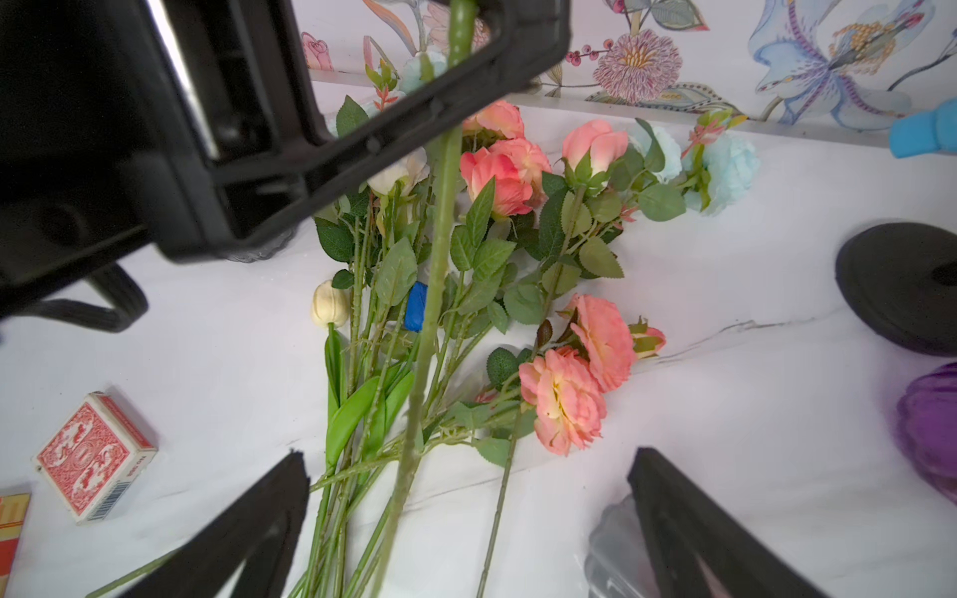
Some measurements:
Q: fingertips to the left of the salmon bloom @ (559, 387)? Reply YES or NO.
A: YES.
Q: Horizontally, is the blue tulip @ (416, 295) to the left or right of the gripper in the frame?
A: Left.
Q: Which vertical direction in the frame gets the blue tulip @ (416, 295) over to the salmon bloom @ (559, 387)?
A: Down.
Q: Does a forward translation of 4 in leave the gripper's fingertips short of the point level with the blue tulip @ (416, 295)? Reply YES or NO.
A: YES.
